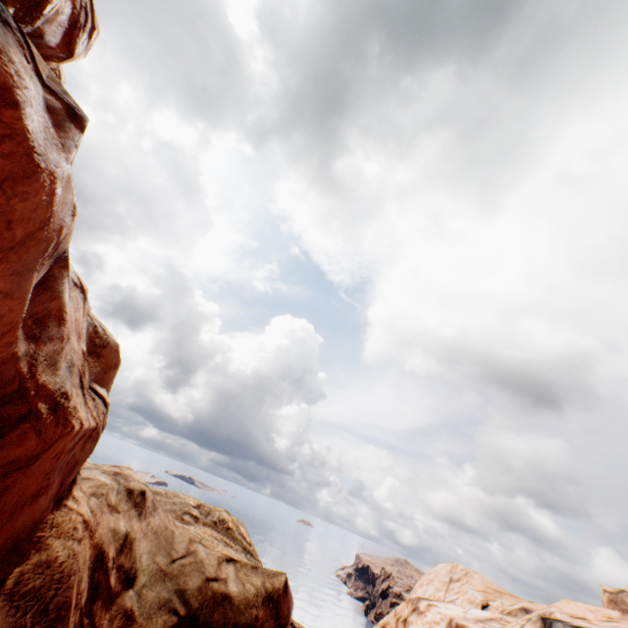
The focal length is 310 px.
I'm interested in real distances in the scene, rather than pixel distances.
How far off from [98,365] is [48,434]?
4.49m

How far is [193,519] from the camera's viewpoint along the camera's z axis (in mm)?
11852

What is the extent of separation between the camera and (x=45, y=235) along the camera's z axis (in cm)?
371

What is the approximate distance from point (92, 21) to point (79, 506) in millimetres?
9027

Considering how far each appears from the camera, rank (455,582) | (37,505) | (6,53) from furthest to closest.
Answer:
(455,582) → (37,505) → (6,53)

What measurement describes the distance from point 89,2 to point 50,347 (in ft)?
19.3

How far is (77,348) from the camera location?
619 cm

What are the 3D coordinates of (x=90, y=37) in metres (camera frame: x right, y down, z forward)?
(-4.24, -5.24, 5.96)

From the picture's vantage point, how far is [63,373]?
17.3 ft

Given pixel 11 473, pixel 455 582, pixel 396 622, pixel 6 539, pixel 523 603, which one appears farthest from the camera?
pixel 455 582

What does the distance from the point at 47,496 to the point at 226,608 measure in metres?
5.21

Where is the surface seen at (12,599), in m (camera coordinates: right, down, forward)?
(-3.83, 3.62, 3.98)

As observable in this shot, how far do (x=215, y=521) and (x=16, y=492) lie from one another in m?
9.87

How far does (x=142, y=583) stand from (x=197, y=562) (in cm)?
142

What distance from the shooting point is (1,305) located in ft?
11.3

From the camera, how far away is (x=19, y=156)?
9.54ft

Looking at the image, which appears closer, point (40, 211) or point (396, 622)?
point (40, 211)

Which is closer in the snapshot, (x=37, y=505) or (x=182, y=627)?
(x=37, y=505)

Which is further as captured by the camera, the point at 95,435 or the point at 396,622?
the point at 396,622

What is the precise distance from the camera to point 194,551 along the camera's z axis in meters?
8.66

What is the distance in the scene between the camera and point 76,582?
4918 millimetres

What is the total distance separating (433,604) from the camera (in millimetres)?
26125

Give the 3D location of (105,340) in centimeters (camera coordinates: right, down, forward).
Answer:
(-584, 73, 879)
